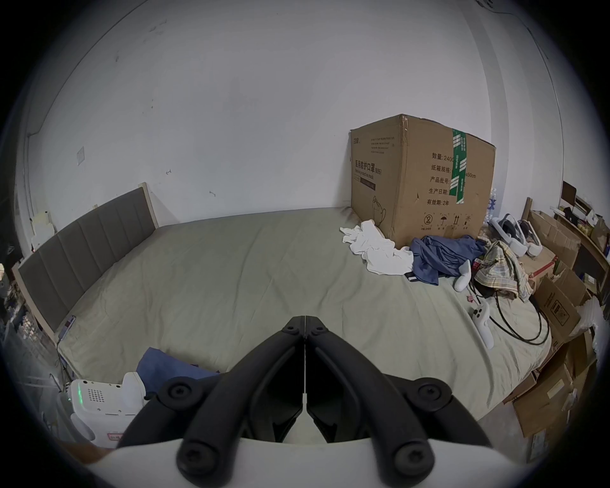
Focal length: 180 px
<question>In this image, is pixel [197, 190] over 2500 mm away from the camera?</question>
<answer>No.</answer>
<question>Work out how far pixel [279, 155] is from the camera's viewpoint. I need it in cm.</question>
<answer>Approximately 101.4 cm.</answer>
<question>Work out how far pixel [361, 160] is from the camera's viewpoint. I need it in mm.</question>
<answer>Approximately 843 mm.</answer>
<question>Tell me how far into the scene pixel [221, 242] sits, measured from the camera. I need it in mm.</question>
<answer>Approximately 800 mm.</answer>
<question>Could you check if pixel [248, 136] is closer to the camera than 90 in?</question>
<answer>Yes.</answer>
